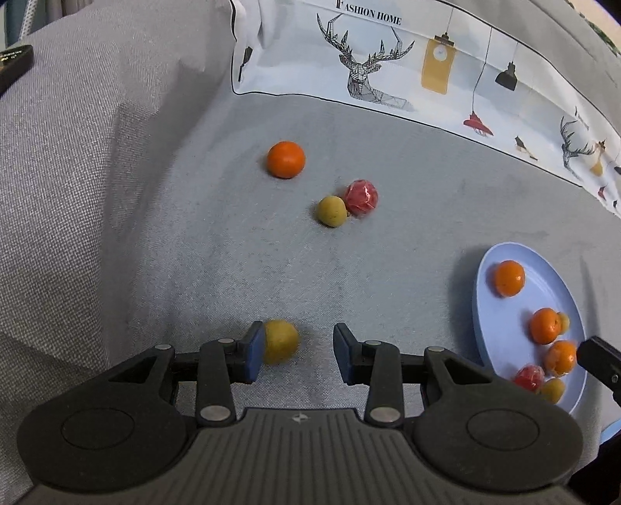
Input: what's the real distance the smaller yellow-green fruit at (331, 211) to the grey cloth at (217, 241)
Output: Around 3.8 in, point to point.
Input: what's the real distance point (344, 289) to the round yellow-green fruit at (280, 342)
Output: Around 3.0 in, point to point.
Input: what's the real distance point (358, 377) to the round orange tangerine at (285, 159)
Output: Around 8.6 in, point to point.
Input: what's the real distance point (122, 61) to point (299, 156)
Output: Around 7.3 in, point to point.
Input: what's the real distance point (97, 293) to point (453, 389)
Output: Around 5.0 in, point to point.
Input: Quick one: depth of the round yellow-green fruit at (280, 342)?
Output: Maybe 6.7 in.
